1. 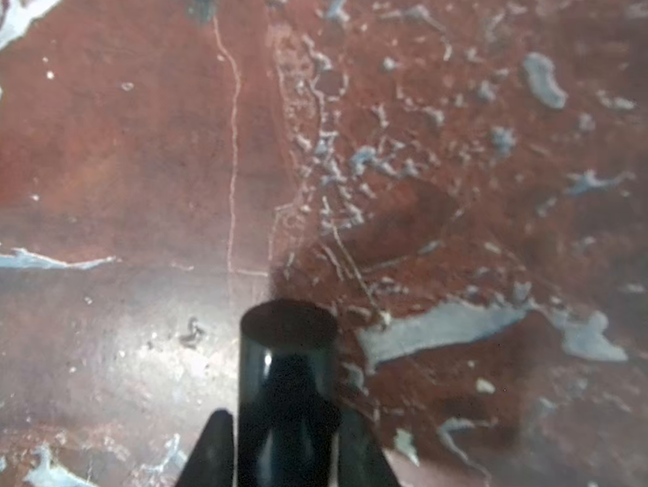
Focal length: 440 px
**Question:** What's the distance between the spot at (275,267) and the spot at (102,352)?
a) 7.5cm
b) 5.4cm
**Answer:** b

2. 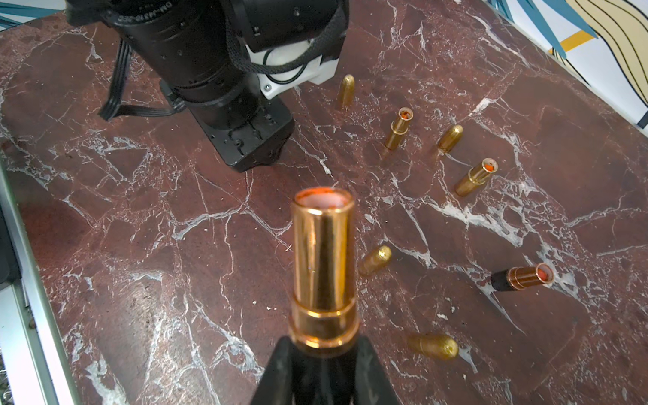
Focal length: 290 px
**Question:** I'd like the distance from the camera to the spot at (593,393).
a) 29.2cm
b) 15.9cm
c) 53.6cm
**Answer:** a

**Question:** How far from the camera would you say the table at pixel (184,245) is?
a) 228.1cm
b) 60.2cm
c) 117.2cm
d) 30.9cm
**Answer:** d

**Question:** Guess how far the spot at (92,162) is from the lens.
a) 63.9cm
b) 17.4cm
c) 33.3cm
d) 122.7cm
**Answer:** c

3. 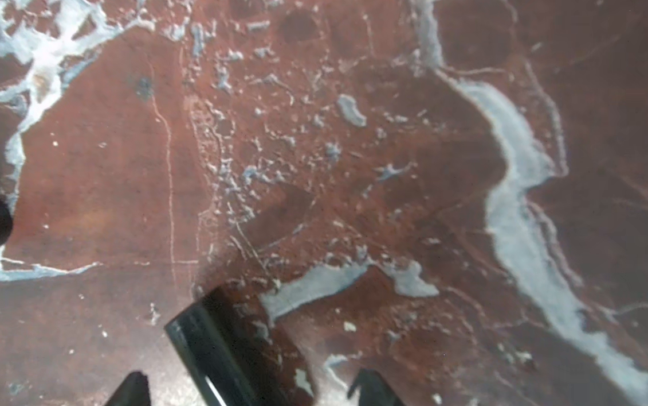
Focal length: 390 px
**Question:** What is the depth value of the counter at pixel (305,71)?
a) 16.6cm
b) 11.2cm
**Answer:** b

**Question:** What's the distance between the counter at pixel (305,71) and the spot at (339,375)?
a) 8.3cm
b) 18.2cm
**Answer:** a

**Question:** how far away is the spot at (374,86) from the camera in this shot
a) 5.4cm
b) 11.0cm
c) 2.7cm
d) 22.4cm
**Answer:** b

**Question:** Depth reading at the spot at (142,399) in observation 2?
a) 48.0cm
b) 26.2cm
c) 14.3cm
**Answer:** b

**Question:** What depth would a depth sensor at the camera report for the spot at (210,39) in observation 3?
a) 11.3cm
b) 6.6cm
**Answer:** a

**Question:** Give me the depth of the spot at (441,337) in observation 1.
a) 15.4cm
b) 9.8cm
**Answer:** b

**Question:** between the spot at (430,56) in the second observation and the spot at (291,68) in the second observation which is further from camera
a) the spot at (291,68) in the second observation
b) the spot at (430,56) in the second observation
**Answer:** b

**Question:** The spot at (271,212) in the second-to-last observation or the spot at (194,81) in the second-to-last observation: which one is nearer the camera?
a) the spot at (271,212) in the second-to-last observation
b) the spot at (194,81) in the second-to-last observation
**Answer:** b

